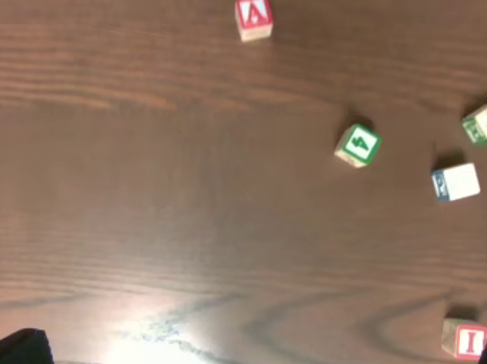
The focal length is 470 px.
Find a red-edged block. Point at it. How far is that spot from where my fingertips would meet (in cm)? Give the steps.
Where the fingertips would meet: pixel (255, 354), depth ≈ 9.5 cm
Red-edged block: pixel (252, 6), depth ≈ 43.0 cm
Forward = object depth − fingertip depth = 43.0 − 9.5 = 33.5 cm
Right of the fingertips ≈ -0.6 cm
Down from the fingertips ≈ -20.4 cm
Total distance = √(forward² + right² + down²) = √(33.5² + (-0.6)² + (-20.4)²) = 39.2 cm
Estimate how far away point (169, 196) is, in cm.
44.9
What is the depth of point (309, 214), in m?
0.457
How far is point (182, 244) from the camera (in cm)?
44.8
